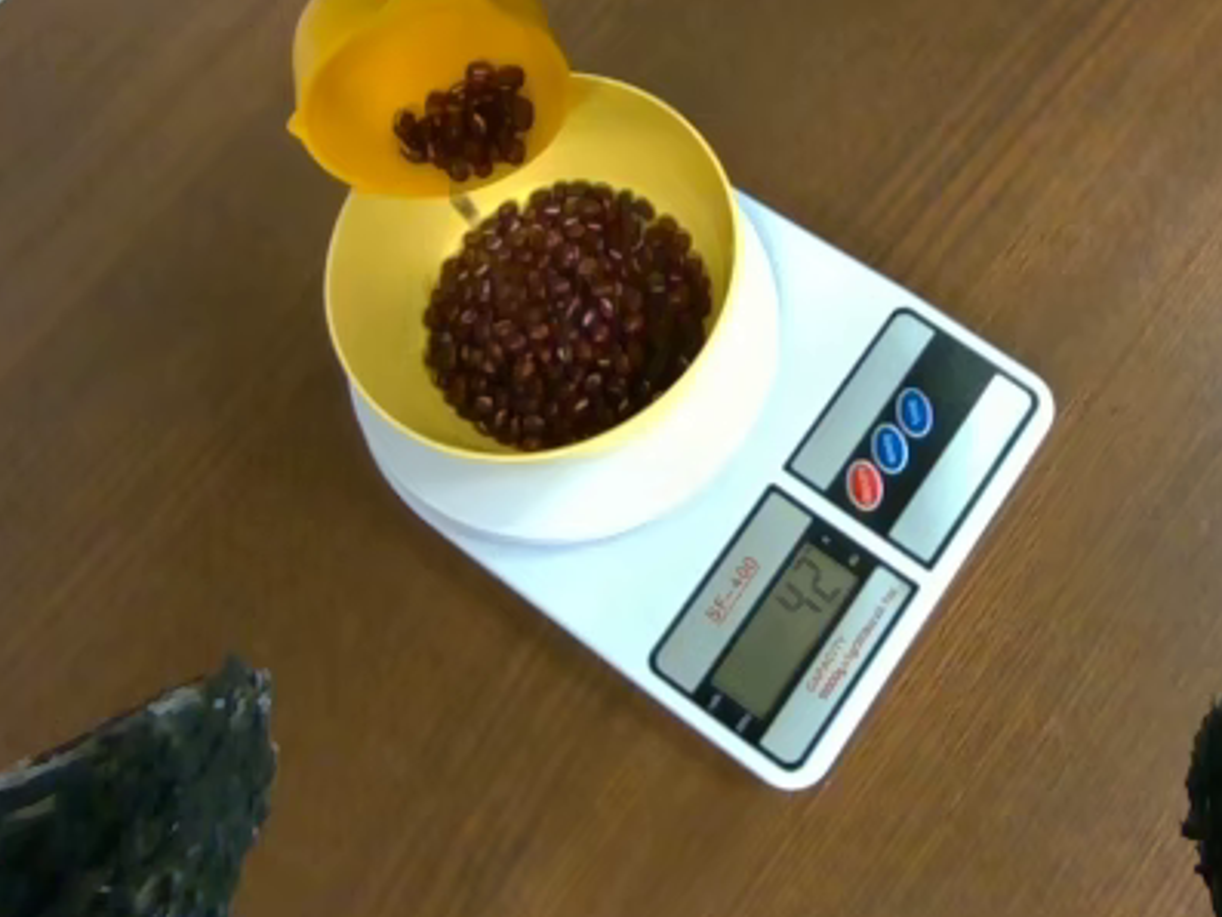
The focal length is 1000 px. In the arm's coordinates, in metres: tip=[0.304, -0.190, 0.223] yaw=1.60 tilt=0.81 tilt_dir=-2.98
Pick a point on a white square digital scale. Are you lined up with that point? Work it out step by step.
White square digital scale: pixel (820, 321)
Where the gripper would land, going straight down: (837, 748)
Offset right in the image ≈ -0.002 m
Offset up in the image ≈ 0.133 m
Image right, in the arm's axes = (cos(yaw), sin(yaw)) = (cos(1.60), sin(1.60)) = (-0.029, 1.000)
Image up, in the arm's axes = (-sin(yaw), cos(yaw)) = (-1.000, -0.029)
Move = offset right * image right + offset up * image up = -0.002 * (-0.029, 1.000) + 0.133 * (-1.000, -0.029) = (-0.133, -0.006) m
Goal = tip + move = (0.304, -0.190) + (-0.133, -0.006) = (0.171, -0.196) m
Length of the move = sqrt((-0.133)^2 + (-0.006)^2) = 0.133 m
Lined up (within 0.02 m)? 0.133 >= 0.02, so no
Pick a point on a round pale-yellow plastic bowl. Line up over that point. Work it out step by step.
Round pale-yellow plastic bowl: pixel (567, 309)
Where the gripper would land, going straight down: (837, 748)
Offset right in the image ≈ -0.079 m
Offset up in the image ≈ 0.127 m
Image right, in the arm's axes = (cos(yaw), sin(yaw)) = (cos(1.60), sin(1.60)) = (-0.029, 1.000)
Image up, in the arm's axes = (-sin(yaw), cos(yaw)) = (-1.000, -0.029)
Move = offset right * image right + offset up * image up = -0.079 * (-0.029, 1.000) + 0.127 * (-1.000, -0.029) = (-0.125, -0.083) m
Goal = tip + move = (0.304, -0.190) + (-0.125, -0.083) = (0.179, -0.273) m
Length of the move = sqrt((-0.125)^2 + (-0.083)^2) = 0.150 m
Lined up before moving (within 0.02 m)? 0.150 >= 0.02, so no
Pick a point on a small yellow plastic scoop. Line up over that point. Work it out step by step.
Small yellow plastic scoop: pixel (377, 56)
Where the gripper would land, going straight down: (837, 748)
Offset right in the image ≈ -0.092 m
Offset up in the image ≈ 0.143 m
Image right, in the arm's axes = (cos(yaw), sin(yaw)) = (cos(1.60), sin(1.60)) = (-0.029, 1.000)
Image up, in the arm's axes = (-sin(yaw), cos(yaw)) = (-1.000, -0.029)
Move = offset right * image right + offset up * image up = -0.092 * (-0.029, 1.000) + 0.143 * (-1.000, -0.029) = (-0.140, -0.096) m
Goal = tip + move = (0.304, -0.190) + (-0.140, -0.096) = (0.164, -0.286) m
Length of the move = sqrt((-0.140)^2 + (-0.096)^2) = 0.170 m
Lined up before moving (within 0.02 m)? 0.170 >= 0.02, so no
